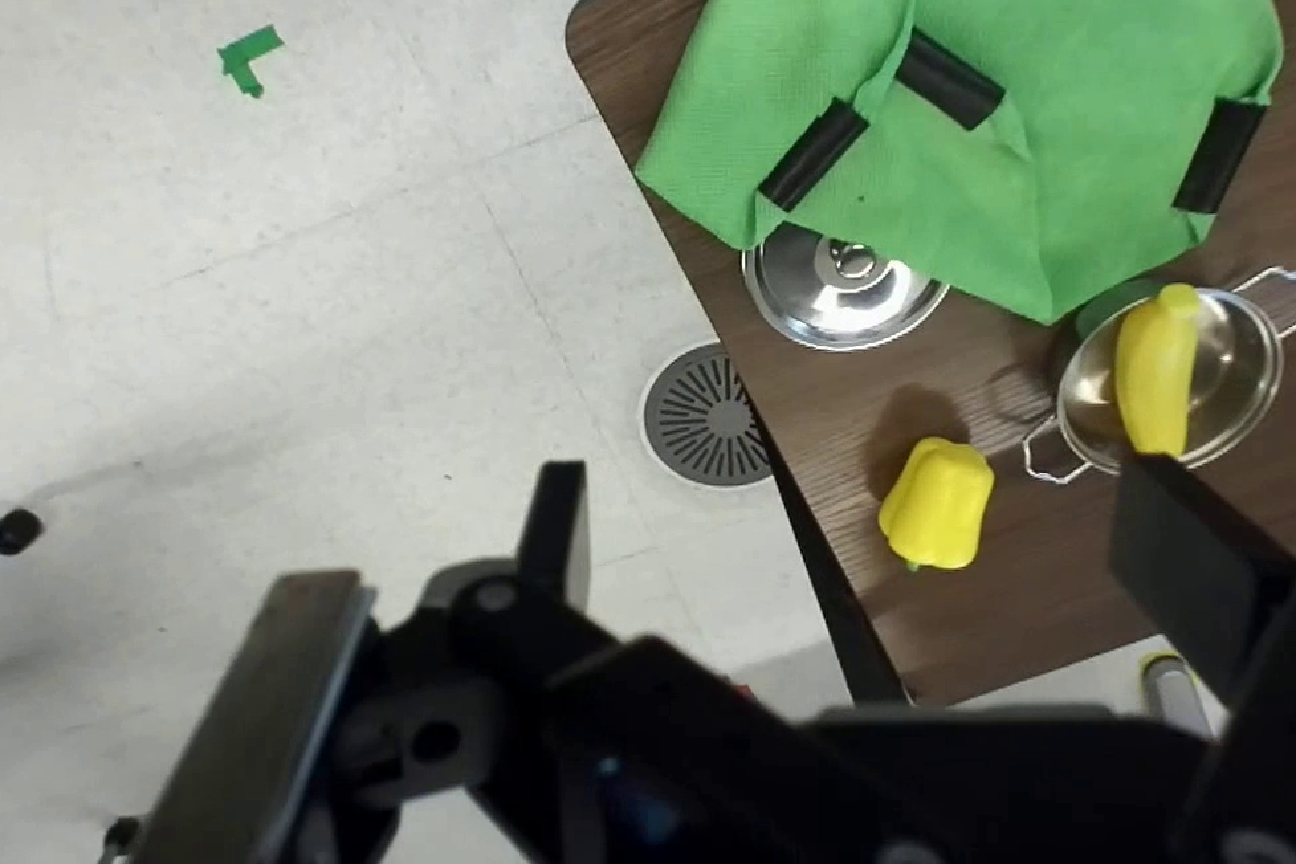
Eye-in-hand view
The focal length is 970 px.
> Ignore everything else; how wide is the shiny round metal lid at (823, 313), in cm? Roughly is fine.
5 centimeters.
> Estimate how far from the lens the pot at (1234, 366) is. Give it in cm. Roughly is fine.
47 centimeters.
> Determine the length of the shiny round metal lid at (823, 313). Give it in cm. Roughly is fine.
9 centimeters.
